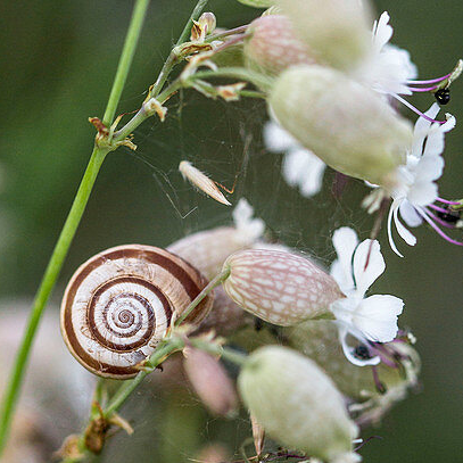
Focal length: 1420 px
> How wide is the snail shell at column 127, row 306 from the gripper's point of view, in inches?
0.6 inches
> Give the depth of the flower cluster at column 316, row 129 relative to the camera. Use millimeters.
149 millimeters
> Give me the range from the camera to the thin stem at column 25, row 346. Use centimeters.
16.2 centimeters
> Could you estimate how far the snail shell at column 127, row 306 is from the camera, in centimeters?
15.3 centimeters
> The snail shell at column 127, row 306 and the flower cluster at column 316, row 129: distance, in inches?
1.1 inches
